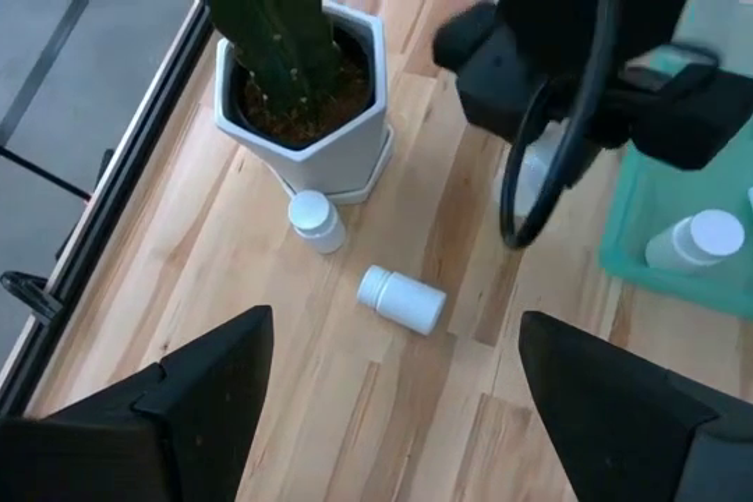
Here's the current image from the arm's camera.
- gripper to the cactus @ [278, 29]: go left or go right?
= left
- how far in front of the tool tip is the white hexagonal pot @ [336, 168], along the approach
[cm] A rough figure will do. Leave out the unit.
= 27
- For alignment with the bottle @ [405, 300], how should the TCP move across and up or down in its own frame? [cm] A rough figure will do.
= right by 2, then down by 11
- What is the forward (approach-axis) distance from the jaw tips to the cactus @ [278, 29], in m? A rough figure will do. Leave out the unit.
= 0.20
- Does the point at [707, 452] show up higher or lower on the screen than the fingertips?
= lower
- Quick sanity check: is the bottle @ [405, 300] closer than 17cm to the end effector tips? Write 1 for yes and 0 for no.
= 0
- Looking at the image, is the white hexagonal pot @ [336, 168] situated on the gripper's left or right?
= left
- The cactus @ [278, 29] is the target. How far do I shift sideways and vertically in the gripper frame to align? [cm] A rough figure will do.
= left by 6, then up by 9
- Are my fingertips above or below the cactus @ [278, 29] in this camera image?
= below
